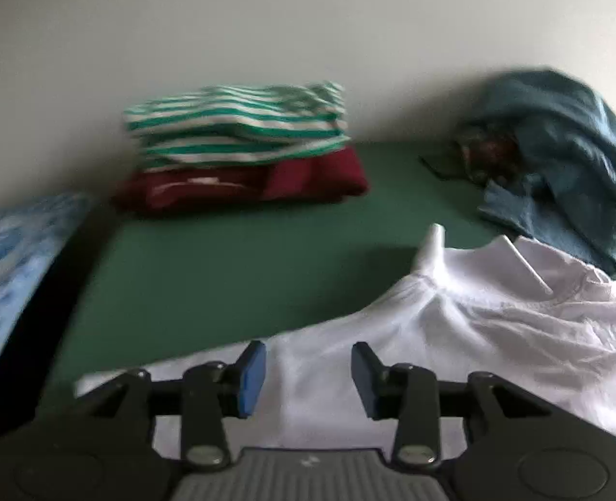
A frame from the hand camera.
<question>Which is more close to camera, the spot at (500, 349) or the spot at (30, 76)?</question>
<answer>The spot at (500, 349)</answer>
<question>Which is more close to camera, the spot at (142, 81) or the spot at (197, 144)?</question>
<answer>The spot at (197, 144)</answer>
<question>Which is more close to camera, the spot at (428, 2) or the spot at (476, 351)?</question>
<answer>The spot at (476, 351)</answer>
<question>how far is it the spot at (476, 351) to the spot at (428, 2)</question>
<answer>48.5cm</answer>
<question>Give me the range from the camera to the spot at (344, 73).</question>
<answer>49.3cm</answer>
